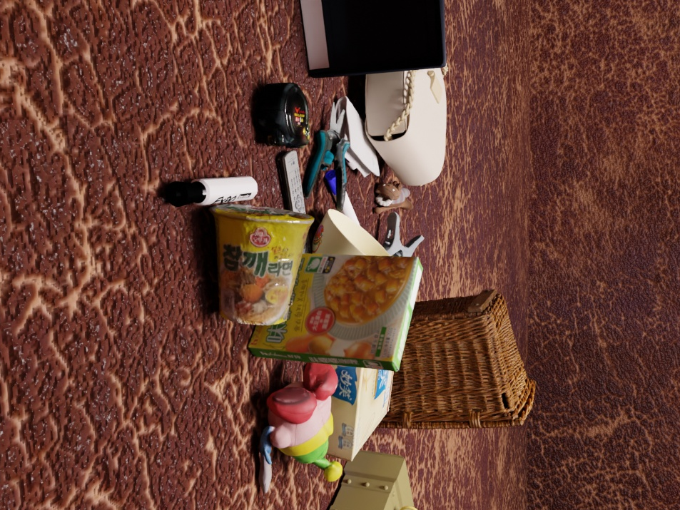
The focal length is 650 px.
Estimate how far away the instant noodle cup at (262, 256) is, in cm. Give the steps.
Edges: (262, 206), (262, 325)
Actual size ≈ 11.6 cm
Apparent size = 325 - 206 = 119 px
Distance = focal length * actual size / apparent size = 650 * 11.6 / 119 = 63.4 cm
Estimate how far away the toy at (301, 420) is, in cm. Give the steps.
Edges: (320, 363), (328, 482)
Actual size ≈ 13.6 cm
Apparent size = sqrt((328 - 320)^2 + (482 - 363)^2) = 119 px
Distance = focal length * actual size / apparent size = 650 * 13.6 / 119 = 74.3 cm
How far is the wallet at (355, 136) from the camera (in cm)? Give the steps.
Edges: (339, 98), (378, 176)
Actual size ≈ 12.5 cm
Apparent size = sqrt((378 - 339)^2 + (176 - 98)^2) = 87 px
Distance = focal length * actual size / apparent size = 650 * 12.5 / 87 = 93.4 cm
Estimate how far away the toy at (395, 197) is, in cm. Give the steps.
Edges: (374, 198), (411, 199)
Actual size ≈ 6.1 cm
Apparent size = sqrt((411 - 374)^2 + (199 - 198)^2) = 37 px
Distance = focal length * actual size / apparent size = 650 * 6.1 / 37 = 107.2 cm
